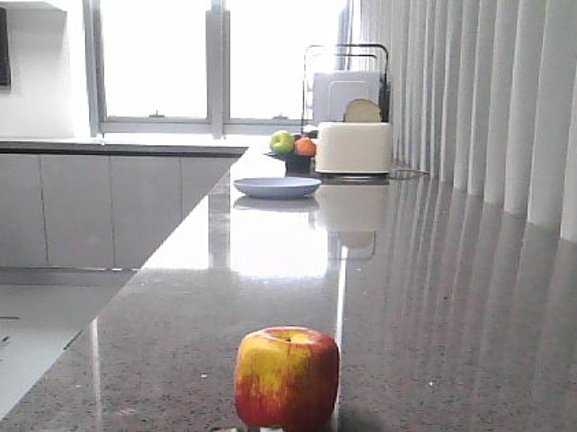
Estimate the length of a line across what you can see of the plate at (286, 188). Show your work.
Physical size ≈ 19.8 cm
Edges: (236, 188), (317, 188)
Size in pixels = 317 − 236 = 81 px
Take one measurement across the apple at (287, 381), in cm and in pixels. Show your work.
Physical size ≈ 6.5 cm
Edges: (235, 381), (339, 381)
Size in pixels = 339 − 235 = 104 px
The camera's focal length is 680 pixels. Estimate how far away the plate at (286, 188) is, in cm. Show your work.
Distance from the camera = focal length × physical size ÷ size in pixels = 680 × 19.8 ÷ 81 = 166.2 cm
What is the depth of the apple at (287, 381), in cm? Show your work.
Distance from the camera = focal length × physical size ÷ size in pixels = 680 × 6.5 ÷ 104 = 42.5 cm
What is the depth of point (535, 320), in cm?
68.4
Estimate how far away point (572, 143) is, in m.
1.115
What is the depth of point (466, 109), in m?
1.813
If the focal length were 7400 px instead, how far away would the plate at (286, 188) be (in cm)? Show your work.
Distance from the camera = focal length × physical size ÷ size in pixels = 7400 × 19.8 ÷ 81 = 1808.9 cm
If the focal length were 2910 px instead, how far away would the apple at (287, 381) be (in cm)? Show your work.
Distance from the camera = focal length × physical size ÷ size in pixels = 2910 × 6.5 ÷ 104 = 181.9 cm
